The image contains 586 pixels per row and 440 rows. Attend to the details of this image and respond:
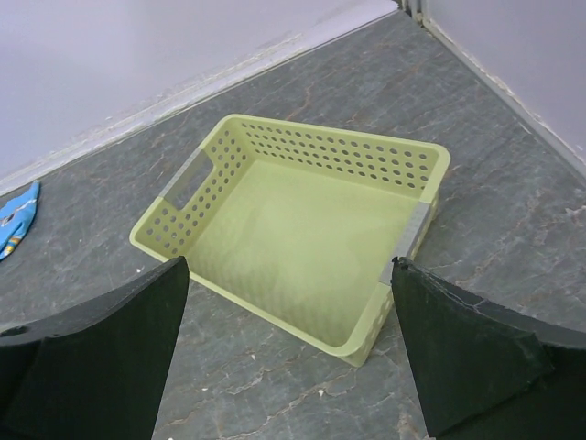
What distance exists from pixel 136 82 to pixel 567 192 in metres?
0.69

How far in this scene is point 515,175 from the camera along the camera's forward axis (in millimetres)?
374

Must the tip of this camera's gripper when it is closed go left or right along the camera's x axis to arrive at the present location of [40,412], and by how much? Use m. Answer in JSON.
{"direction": "left", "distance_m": 0.044}

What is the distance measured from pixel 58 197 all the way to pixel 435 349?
74.6 cm

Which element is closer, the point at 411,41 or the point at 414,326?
the point at 414,326

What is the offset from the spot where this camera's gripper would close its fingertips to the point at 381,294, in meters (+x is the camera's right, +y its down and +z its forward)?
(0.068, 0.038, 0.117)

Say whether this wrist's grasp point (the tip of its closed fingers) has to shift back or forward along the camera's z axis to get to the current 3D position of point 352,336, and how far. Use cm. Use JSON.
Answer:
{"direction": "forward", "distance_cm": 10.7}

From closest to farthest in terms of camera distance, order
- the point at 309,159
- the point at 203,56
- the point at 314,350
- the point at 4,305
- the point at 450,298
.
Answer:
1. the point at 450,298
2. the point at 314,350
3. the point at 309,159
4. the point at 4,305
5. the point at 203,56

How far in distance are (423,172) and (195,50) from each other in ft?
1.65

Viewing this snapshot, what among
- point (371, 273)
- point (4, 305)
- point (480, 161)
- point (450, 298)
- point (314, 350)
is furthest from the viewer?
point (4, 305)

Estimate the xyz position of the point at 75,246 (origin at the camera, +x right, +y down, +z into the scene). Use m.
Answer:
(-0.347, 0.040, 0.567)

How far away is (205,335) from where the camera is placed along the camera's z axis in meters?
0.40

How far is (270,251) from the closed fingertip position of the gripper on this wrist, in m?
0.28

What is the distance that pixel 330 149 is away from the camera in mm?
410

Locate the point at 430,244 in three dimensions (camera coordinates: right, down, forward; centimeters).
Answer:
(14.1, 2.4, 36.5)

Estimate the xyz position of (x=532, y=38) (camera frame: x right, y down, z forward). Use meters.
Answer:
(0.260, -0.198, 0.384)

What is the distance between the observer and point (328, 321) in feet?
1.17

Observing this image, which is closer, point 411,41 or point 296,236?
point 296,236

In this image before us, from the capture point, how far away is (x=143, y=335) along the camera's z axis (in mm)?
103

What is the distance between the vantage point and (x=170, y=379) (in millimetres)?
381

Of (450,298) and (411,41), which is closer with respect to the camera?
(450,298)

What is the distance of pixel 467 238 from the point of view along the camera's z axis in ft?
1.16

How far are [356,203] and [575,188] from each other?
21.5 cm

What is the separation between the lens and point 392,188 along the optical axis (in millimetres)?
404

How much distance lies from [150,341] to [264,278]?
0.996 ft

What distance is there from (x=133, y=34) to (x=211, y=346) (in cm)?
54.2

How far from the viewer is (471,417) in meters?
0.09
